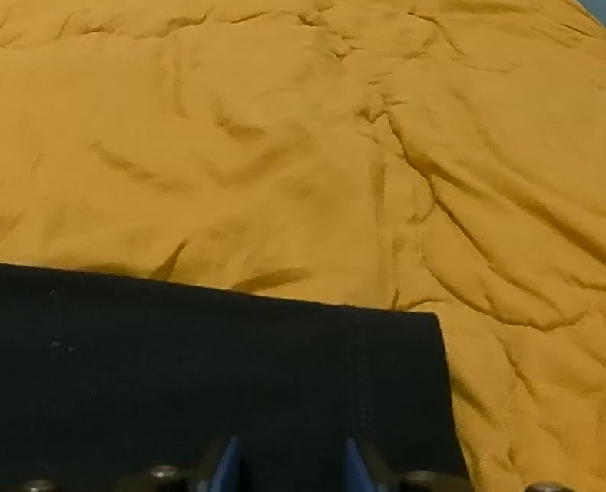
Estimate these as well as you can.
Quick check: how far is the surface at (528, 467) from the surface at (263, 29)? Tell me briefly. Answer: That's roughly 15.4 in.
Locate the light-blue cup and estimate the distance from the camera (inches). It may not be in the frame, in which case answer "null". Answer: null
